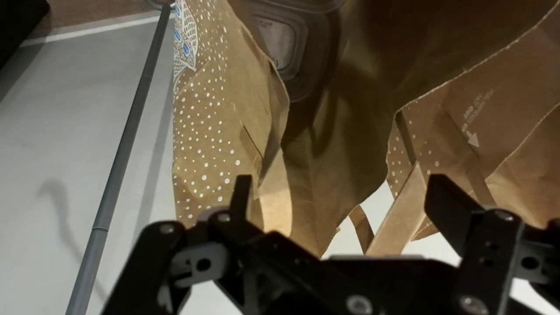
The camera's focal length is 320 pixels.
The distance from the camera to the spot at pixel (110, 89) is 1175 millimeters.
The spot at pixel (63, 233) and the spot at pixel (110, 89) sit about 588 millimeters from each other.
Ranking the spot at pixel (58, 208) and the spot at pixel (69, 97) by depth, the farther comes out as the spot at pixel (69, 97).
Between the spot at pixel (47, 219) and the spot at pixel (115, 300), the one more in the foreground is the spot at pixel (115, 300).
